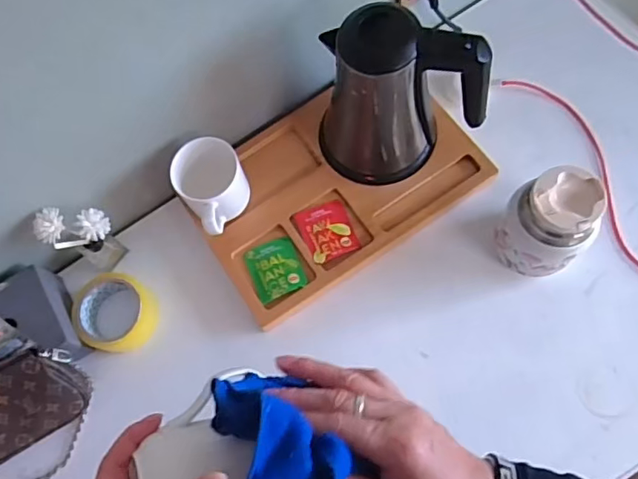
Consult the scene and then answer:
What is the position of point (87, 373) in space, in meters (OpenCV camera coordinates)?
(-0.290, 0.167, 0.648)

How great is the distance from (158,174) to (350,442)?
1.607 ft

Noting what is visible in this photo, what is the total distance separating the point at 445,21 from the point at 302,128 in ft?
0.858

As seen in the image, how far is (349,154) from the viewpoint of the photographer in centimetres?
70.7

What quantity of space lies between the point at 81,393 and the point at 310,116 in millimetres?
461

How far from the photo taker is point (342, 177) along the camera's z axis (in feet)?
2.370

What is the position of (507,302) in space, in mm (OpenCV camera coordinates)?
(220, 76, 646)

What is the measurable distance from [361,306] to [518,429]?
22.2 centimetres

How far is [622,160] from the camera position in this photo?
0.772 meters

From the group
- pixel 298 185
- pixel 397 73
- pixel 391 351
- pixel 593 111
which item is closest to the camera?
pixel 397 73

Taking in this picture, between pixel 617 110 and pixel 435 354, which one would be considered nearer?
pixel 435 354

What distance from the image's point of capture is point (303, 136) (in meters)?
0.750

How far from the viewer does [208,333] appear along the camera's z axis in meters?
0.676

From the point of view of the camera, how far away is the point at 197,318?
0.685 m

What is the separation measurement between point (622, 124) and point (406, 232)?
350 mm

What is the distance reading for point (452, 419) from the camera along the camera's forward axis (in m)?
0.626

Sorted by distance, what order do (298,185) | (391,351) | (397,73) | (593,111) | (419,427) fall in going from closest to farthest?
(419,427) < (397,73) < (391,351) < (298,185) < (593,111)

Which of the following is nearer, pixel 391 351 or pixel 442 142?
pixel 391 351

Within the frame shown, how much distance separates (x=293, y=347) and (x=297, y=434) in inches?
14.09

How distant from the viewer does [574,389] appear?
610 mm

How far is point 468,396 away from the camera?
629 millimetres

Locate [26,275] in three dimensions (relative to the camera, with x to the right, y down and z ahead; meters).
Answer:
(-0.361, 0.044, 0.643)
